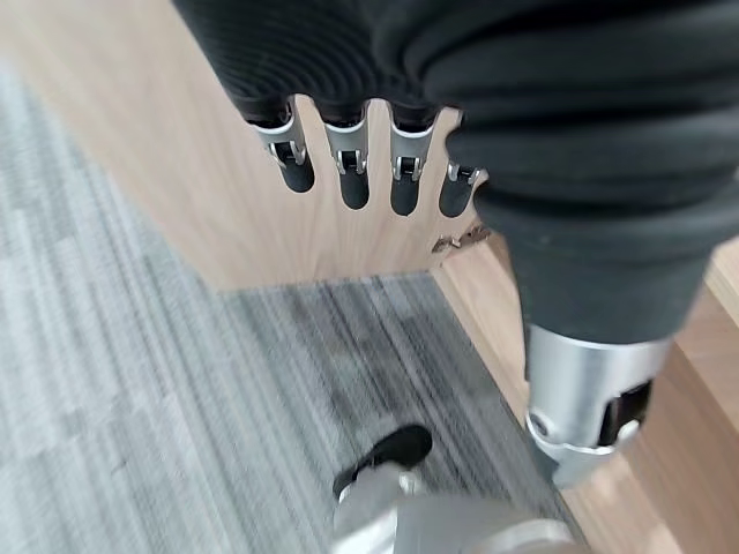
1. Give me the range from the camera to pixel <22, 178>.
71.2 centimetres
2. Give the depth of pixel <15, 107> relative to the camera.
75.9 centimetres
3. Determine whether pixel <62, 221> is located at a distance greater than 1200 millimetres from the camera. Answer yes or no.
no
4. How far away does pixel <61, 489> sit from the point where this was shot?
55.3 centimetres
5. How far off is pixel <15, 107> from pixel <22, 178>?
18.6 centimetres
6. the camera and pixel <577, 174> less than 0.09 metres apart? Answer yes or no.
yes
